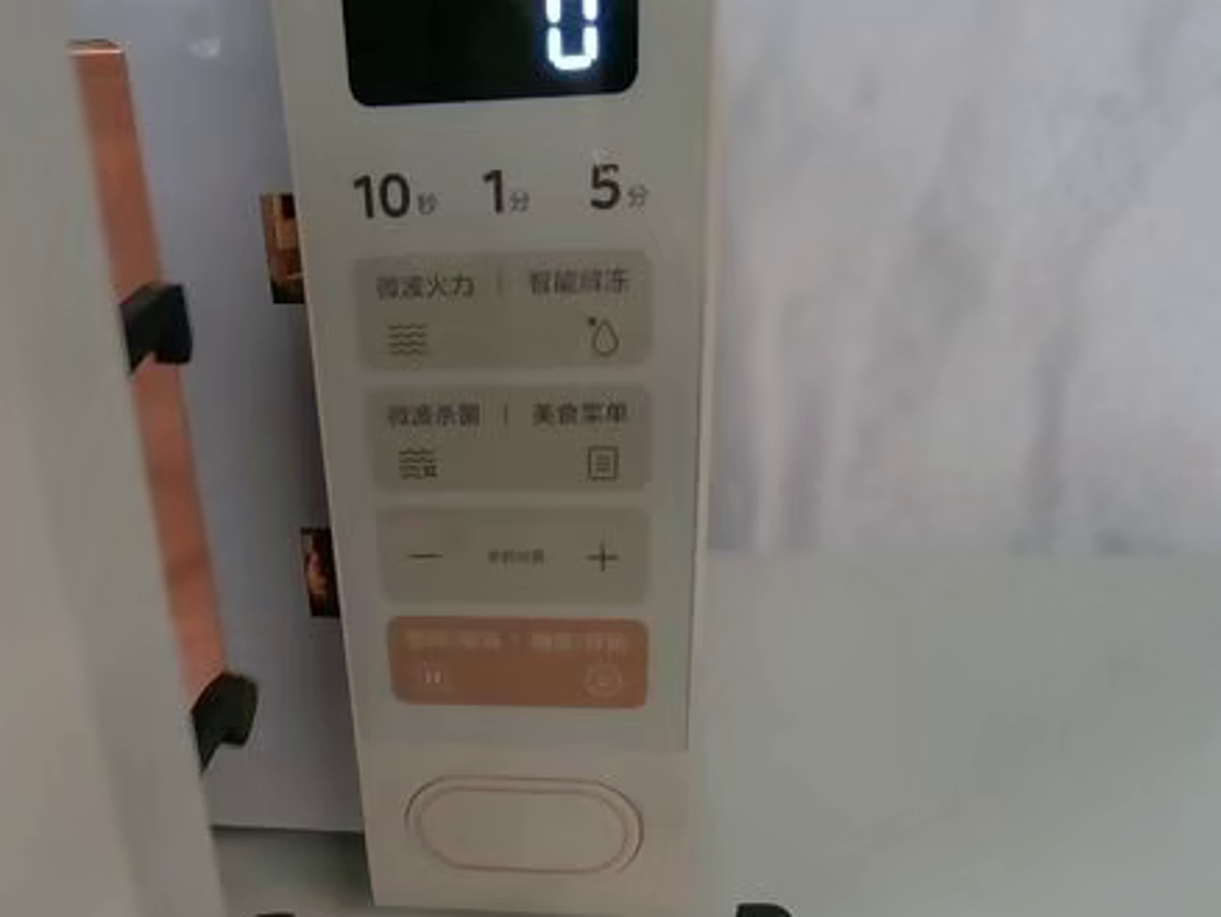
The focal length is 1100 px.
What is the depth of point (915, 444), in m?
0.541
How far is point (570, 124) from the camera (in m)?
0.199
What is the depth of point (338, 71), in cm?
20.1
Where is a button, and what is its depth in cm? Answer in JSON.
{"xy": [522, 823], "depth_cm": 26.6}
